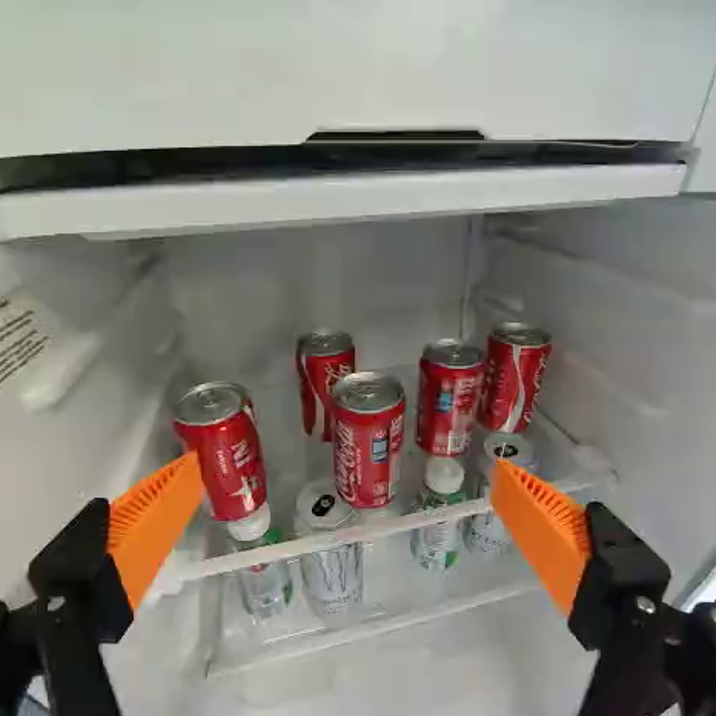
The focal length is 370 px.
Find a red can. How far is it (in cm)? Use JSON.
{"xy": [518, 346], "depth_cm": 33.4}
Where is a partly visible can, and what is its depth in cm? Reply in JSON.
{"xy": [324, 352], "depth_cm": 33.7}
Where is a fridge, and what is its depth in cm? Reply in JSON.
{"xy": [54, 308], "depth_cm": 19.2}
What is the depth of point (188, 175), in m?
0.158
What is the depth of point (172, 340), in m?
0.384
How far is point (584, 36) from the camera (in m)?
0.149
